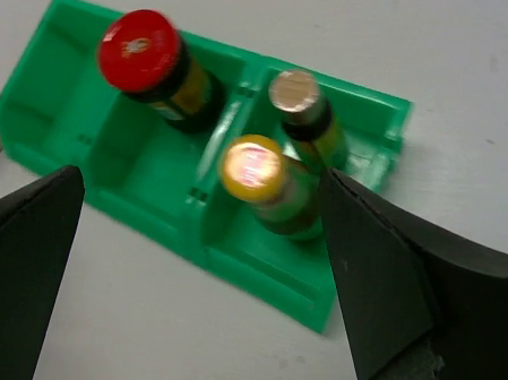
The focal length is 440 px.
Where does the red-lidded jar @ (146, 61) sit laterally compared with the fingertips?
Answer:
left by 47 mm
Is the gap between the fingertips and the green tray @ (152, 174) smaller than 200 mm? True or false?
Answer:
false
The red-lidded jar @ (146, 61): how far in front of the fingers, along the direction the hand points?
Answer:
roughly 159 mm
